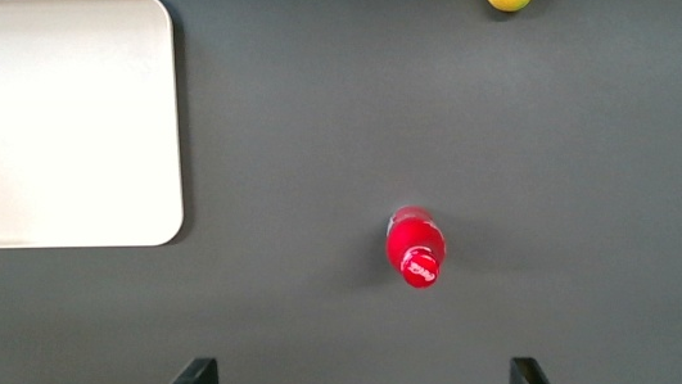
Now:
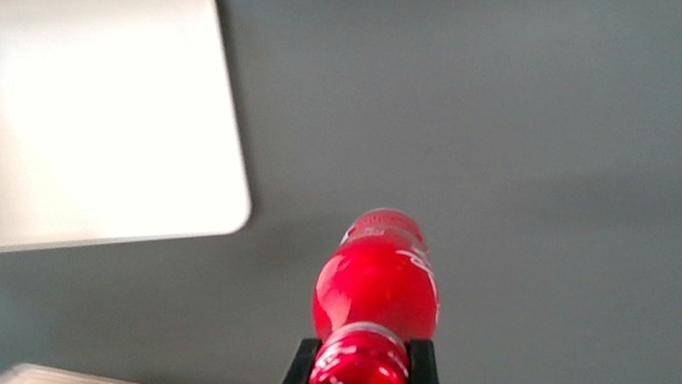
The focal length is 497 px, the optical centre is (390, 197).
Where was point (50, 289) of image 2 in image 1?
out of view
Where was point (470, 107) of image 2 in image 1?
[404, 138]
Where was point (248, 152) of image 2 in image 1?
[188, 167]
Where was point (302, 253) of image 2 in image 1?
[232, 273]
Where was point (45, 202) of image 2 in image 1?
out of view
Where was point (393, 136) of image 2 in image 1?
[330, 161]
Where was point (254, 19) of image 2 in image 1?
[207, 44]
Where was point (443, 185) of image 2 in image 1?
[376, 212]
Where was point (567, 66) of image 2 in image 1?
[496, 105]
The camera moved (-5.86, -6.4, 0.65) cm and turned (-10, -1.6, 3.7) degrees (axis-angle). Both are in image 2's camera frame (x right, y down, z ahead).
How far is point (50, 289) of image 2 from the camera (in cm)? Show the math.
Match in image 1: out of view, so can't triangulate
Depth by eye ≈ 56.7 cm
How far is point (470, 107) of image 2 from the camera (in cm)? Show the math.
Match in image 1: (404, 138)
Lens distortion: small
Without the rotation = (404, 138) rotated by (10, 1.6, -3.7) degrees = (412, 46)
Disparity in y = 46 - 107 = -61 px
Pixels from centre = 46 - 197 = -151 px
Depth = (focal length · move down - pixels from centre · move ahead) / disparity = (497 · (-6.4) - (-151) · 0.65) / (-61) = (-3180.8 - (-98.15)) / (-61) = -3082.65 / (-61) = 50.5 cm
